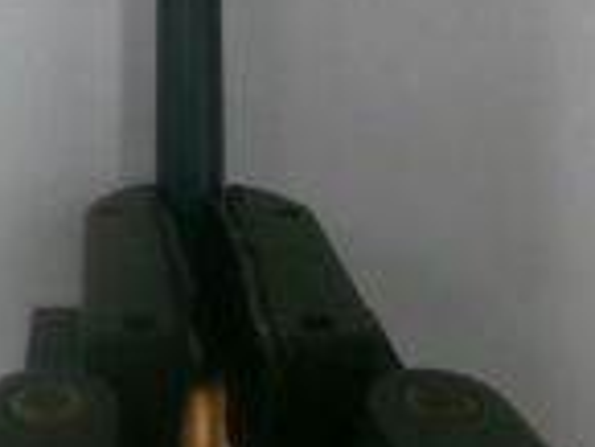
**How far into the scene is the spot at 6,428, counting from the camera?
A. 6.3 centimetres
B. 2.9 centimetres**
A

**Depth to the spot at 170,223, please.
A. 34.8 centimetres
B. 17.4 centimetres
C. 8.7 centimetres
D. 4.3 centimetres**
C

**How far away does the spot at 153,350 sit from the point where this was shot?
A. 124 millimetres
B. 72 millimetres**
B

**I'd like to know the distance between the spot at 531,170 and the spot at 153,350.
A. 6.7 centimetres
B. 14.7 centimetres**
A

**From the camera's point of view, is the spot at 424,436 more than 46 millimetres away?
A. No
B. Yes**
B

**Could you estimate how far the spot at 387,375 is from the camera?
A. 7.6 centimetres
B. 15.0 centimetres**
A

